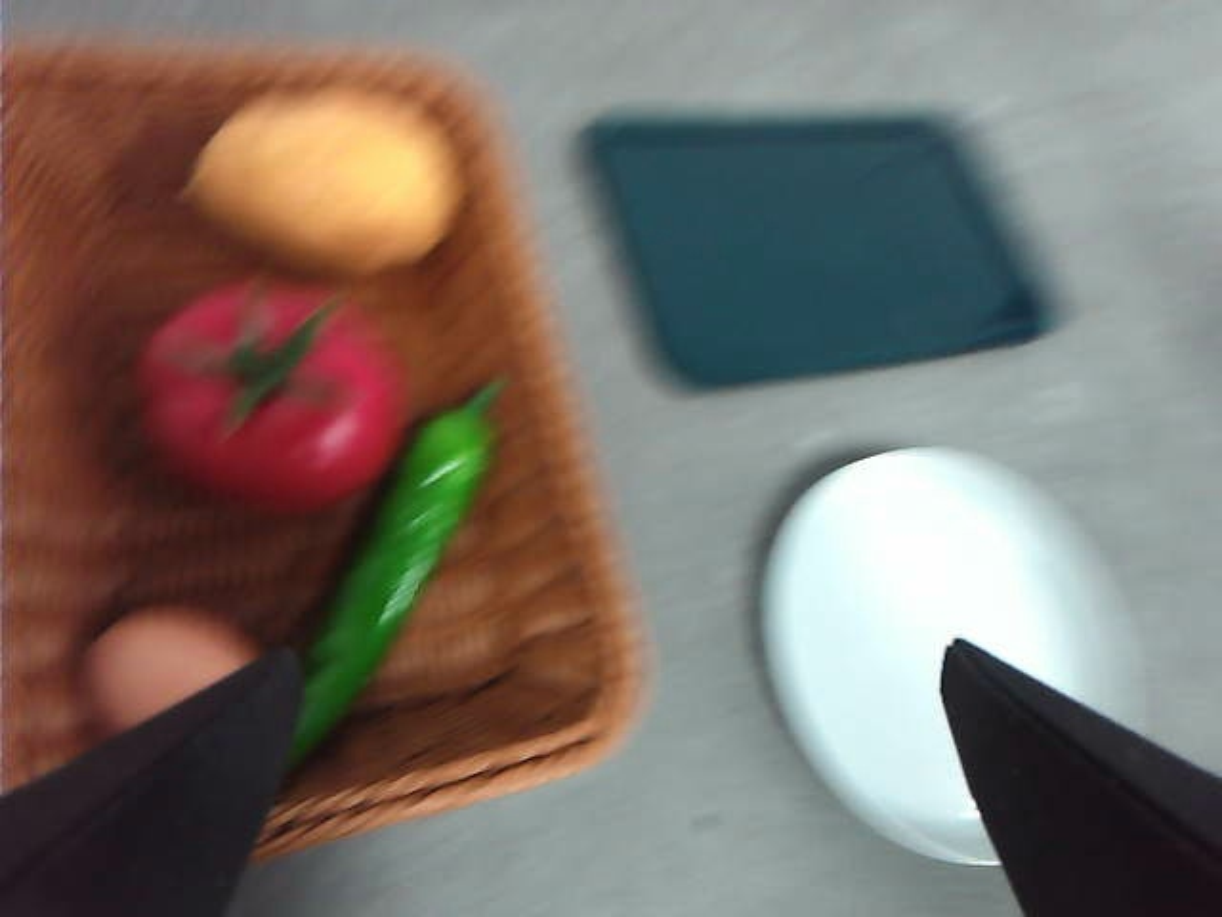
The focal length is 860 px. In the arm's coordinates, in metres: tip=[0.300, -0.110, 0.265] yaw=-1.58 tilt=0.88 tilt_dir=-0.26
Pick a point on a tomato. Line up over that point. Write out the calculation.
Tomato: at (273, 396)
Spot straight below the gripper: (468, 804)
Error right in the picture ≈ -0.077 m
Error up in the picture ≈ 0.121 m
Picture right, in the arm's axes = (cos(yaw), sin(yaw)) = (cos(-1.58), sin(-1.58)) = (-0.009, -1.000)
Picture up, in the arm's axes = (-sin(yaw), cos(yaw)) = (1.000, -0.009)
Move = error right * picture right + error up * picture up = -0.077 * (-0.009, -1.000) + 0.121 * (1.000, -0.009) = (0.122, 0.076) m
New position = tip + move = (0.300, -0.110) + (0.122, 0.076) = (0.422, -0.034) m
Distance to move = sqrt(0.122^2 + 0.076^2) = 0.144 m
Lined up before the move (within 0.02 m)? 0.144 >= 0.02, so no
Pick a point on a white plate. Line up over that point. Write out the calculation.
White plate: at (919, 549)
Spot straight below the gripper: (468, 804)
Error right in the picture ≈ 0.217 m
Error up in the picture ≈ 0.130 m
Picture right, in the arm's axes = (cos(yaw), sin(yaw)) = (cos(-1.58), sin(-1.58)) = (-0.009, -1.000)
Picture up, in the arm's axes = (-sin(yaw), cos(yaw)) = (1.000, -0.009)
Move = error right * picture right + error up * picture up = 0.217 * (-0.009, -1.000) + 0.130 * (1.000, -0.009) = (0.128, -0.218) m
New position = tip + move = (0.300, -0.110) + (0.128, -0.218) = (0.428, -0.328) m
Distance to move = sqrt(0.128^2 + (-0.218)^2) = 0.253 m
Lined up before the move (within 0.02 m)? 0.253 >= 0.02, so no
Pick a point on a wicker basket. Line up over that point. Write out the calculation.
Wicker basket: at (506, 688)
Spot straight below the gripper: (468, 804)
Error right in the picture ≈ 0.016 m
Error up in the picture ≈ 0.045 m
Picture right, in the arm's axes = (cos(yaw), sin(yaw)) = (cos(-1.58), sin(-1.58)) = (-0.009, -1.000)
Picture up, in the arm's axes = (-sin(yaw), cos(yaw)) = (1.000, -0.009)
Move = error right * picture right + error up * picture up = 0.016 * (-0.009, -1.000) + 0.045 * (1.000, -0.009) = (0.045, -0.016) m
New position = tip + move = (0.300, -0.110) + (0.045, -0.016) = (0.345, -0.126) m
Distance to move = sqrt(0.045^2 + (-0.016)^2) = 0.048 m
Lined up before the move (within 0.02 m)? 0.048 >= 0.02, so no
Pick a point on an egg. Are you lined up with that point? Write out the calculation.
Egg: at (159, 654)
Spot straight below the gripper: (468, 804)
Error right in the picture ≈ -0.098 m
Error up in the picture ≈ 0.042 m
Picture right, in the arm's axes = (cos(yaw), sin(yaw)) = (cos(-1.58), sin(-1.58)) = (-0.009, -1.000)
Picture up, in the arm's axes = (-sin(yaw), cos(yaw)) = (1.000, -0.009)
Move = error right * picture right + error up * picture up = -0.098 * (-0.009, -1.000) + 0.042 * (1.000, -0.009) = (0.043, 0.098) m
New position = tip + move = (0.300, -0.110) + (0.043, 0.098) = (0.343, -0.012) m
Distance to move = sqrt(0.043^2 + 0.098^2) = 0.107 m
Lined up (within 0.02 m)? 0.107 >= 0.02, so no
